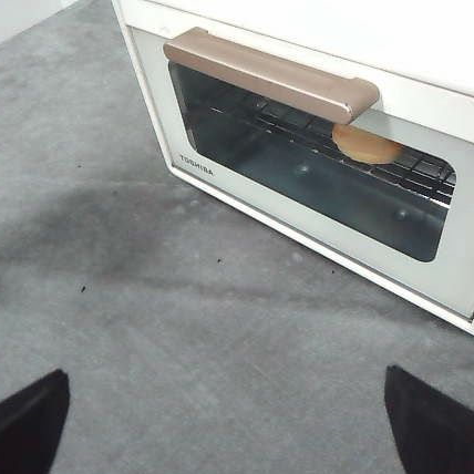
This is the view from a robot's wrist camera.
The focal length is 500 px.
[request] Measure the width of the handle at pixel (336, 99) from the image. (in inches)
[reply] That'd be about 0.9 inches.
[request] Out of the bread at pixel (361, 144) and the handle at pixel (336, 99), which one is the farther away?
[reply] The bread is the farther one.
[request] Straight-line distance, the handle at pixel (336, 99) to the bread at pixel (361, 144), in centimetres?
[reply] It's about 8.8 centimetres.
